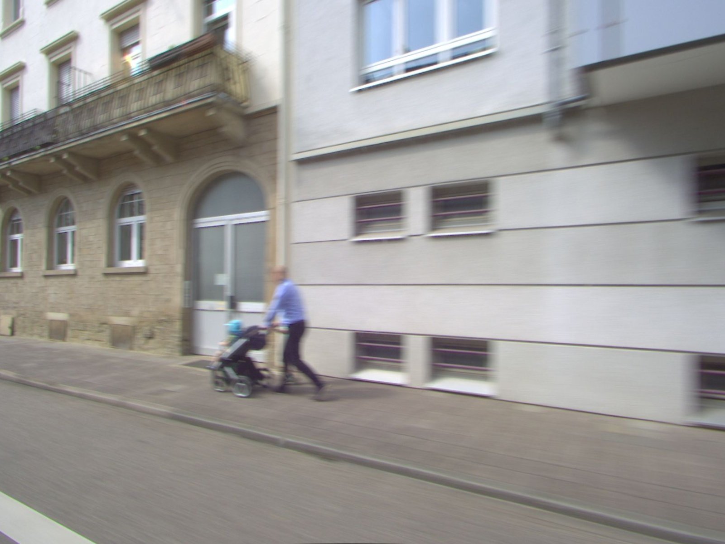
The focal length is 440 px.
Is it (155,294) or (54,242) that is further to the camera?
(54,242)

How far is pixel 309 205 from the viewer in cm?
749

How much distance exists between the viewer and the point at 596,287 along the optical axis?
209 inches

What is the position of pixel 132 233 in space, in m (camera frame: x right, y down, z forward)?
(-5.41, -0.87, 10.34)

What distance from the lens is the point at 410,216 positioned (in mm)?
6533

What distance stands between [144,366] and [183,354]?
0.94 meters

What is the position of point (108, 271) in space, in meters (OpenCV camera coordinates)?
(-6.01, -0.01, 10.36)

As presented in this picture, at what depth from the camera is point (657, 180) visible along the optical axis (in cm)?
506

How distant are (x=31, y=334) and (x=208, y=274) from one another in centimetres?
731

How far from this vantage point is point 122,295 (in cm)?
1017

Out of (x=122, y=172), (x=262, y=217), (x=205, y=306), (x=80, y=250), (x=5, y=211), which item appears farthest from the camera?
(x=5, y=211)

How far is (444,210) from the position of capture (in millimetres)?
6436

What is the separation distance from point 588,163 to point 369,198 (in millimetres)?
3081

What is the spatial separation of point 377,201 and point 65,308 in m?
9.37

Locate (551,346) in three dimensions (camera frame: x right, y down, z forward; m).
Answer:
(2.31, 0.88, 5.52)

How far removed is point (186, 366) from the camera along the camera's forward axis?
8.09 metres

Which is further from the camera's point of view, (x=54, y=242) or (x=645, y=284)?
(x=54, y=242)

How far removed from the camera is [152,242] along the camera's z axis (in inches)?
380

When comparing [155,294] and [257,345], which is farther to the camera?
[155,294]

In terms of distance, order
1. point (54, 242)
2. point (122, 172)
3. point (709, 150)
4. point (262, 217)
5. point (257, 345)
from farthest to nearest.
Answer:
1. point (54, 242)
2. point (122, 172)
3. point (262, 217)
4. point (257, 345)
5. point (709, 150)

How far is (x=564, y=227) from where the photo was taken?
18.1ft

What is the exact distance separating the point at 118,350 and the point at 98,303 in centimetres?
152

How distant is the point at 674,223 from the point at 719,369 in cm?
160
